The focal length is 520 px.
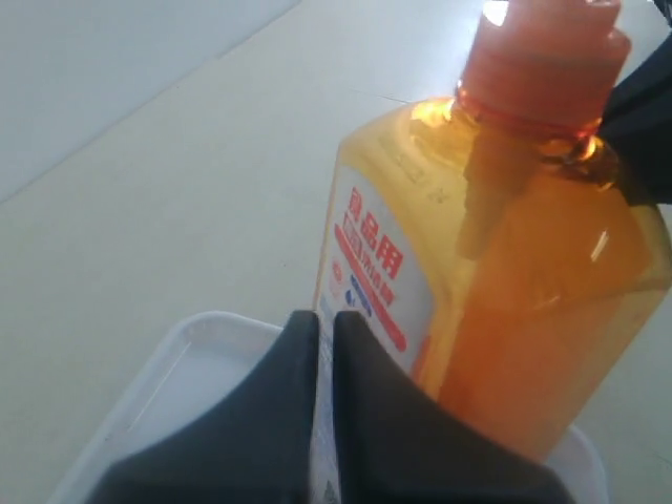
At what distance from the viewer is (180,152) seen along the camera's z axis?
0.474 metres

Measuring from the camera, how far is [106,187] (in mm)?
422

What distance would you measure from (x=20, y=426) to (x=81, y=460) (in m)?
0.042

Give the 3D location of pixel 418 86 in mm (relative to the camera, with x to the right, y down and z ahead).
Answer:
(106, -178, 649)

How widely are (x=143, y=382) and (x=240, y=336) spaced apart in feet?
0.200

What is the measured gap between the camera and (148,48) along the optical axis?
52.1 centimetres

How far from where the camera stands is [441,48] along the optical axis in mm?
764

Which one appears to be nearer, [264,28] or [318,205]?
[318,205]

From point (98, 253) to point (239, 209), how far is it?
110 mm

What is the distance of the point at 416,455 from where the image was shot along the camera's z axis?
2.39 inches

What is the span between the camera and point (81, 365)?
0.969 ft

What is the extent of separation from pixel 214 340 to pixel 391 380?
251 millimetres

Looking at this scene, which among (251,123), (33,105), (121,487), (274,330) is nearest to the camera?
(121,487)

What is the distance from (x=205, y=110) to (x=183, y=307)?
274 millimetres

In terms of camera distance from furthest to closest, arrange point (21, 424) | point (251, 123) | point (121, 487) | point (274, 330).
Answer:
1. point (251, 123)
2. point (274, 330)
3. point (21, 424)
4. point (121, 487)

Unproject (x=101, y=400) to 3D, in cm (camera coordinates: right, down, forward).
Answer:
(-12.5, 9.2, 28.0)

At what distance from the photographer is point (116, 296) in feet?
1.102

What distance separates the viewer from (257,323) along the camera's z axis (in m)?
0.326

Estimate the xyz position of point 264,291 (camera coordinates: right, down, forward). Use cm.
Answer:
(-4.7, 4.3, 35.2)

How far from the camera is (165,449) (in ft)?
0.198

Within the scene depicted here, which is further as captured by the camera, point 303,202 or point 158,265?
point 303,202

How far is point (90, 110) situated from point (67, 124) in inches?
1.16

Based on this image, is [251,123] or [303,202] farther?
[251,123]
